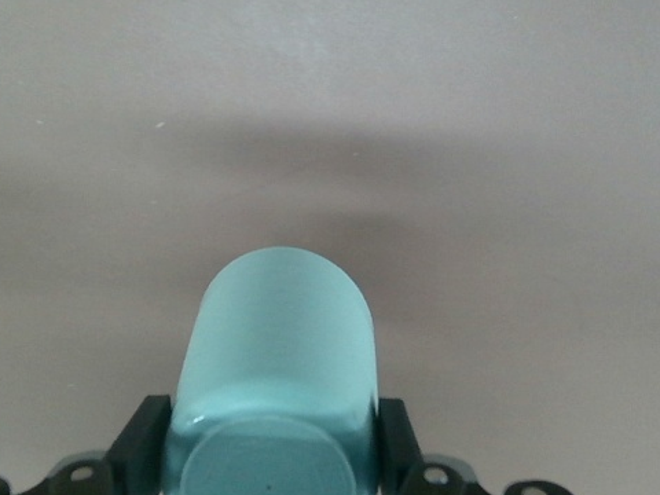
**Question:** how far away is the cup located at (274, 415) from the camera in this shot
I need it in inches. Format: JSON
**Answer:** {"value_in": 5.0}

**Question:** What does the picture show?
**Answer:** A black gripper holds a light teal cup, with its base toward the camera, over a plain grey surface.

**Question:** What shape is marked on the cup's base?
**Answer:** a round ring

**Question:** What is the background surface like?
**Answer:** plain, smooth and grey

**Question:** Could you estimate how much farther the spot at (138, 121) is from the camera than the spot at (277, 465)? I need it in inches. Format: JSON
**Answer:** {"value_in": 9.6}

